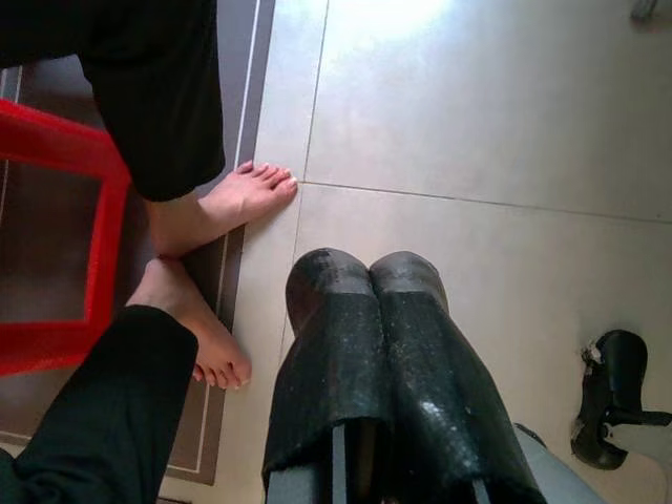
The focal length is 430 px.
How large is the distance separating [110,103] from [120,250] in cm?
38.6

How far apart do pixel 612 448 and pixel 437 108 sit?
1.850ft

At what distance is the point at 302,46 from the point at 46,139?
41.3 centimetres

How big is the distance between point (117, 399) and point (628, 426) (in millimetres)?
637

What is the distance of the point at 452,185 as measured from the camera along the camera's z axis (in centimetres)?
67.0

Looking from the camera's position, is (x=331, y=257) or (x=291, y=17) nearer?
(x=331, y=257)

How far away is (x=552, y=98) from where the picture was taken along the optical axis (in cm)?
66.1

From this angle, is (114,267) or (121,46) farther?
(114,267)

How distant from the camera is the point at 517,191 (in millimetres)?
659

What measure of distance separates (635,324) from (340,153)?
0.525 m

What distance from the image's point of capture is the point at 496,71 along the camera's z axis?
672 millimetres

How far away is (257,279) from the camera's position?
699 millimetres

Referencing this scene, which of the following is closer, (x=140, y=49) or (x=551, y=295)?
(x=140, y=49)

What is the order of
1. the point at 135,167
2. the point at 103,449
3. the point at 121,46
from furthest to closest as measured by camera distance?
the point at 135,167 > the point at 103,449 > the point at 121,46

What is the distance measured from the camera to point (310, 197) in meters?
0.696

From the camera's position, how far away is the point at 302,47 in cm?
70.8

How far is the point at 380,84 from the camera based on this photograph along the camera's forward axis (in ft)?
2.265

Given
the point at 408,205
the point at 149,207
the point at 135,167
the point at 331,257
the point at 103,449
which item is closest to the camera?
the point at 331,257

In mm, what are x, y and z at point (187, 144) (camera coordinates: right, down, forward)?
(-154, -106, 422)

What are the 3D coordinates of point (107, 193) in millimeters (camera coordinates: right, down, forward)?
(-329, -79, 592)

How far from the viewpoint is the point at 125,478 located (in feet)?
1.143

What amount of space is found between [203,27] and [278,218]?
39.2cm

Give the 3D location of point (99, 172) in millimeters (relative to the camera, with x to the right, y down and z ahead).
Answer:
(-332, -106, 576)
